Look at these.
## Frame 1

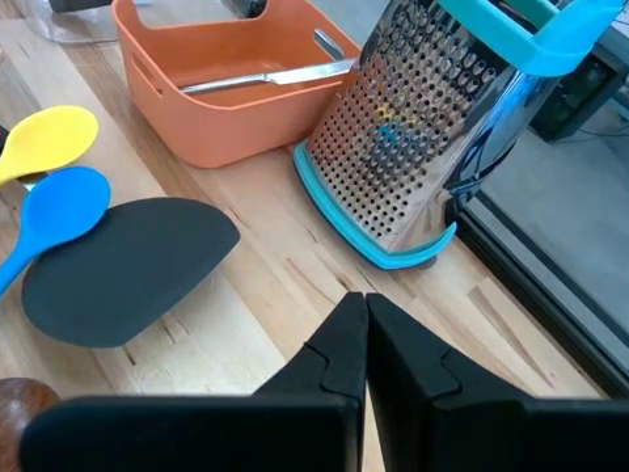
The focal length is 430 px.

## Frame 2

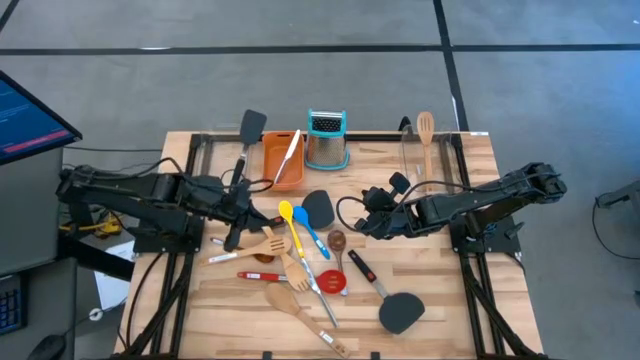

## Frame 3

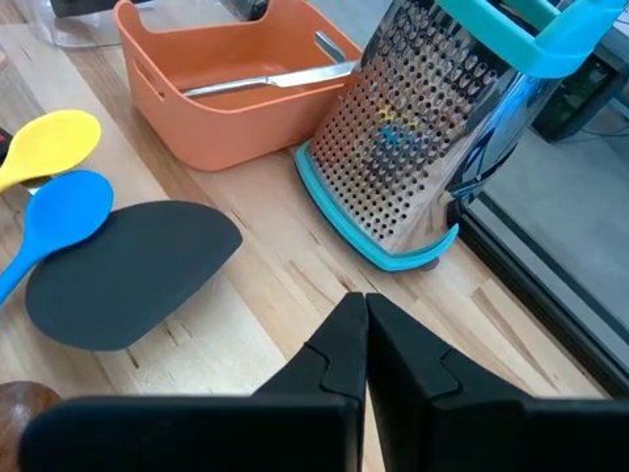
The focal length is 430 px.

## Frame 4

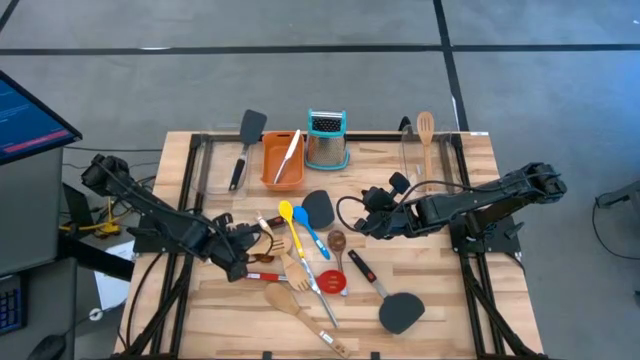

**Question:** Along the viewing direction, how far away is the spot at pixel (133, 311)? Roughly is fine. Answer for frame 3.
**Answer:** 10 inches

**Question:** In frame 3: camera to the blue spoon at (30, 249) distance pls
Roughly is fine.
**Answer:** 10 inches

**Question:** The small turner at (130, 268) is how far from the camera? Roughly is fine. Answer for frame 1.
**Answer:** 10 inches

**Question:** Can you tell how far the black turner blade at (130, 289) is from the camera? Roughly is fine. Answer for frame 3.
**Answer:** 10 inches

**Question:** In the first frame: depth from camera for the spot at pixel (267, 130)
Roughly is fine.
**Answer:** 14 inches

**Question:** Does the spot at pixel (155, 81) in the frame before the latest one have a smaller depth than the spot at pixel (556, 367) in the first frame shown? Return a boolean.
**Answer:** true

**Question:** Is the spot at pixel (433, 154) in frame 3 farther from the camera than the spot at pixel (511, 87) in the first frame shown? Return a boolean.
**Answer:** true

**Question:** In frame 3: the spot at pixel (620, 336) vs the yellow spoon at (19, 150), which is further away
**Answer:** the spot at pixel (620, 336)

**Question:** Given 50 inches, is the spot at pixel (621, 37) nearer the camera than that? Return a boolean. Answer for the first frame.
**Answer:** false

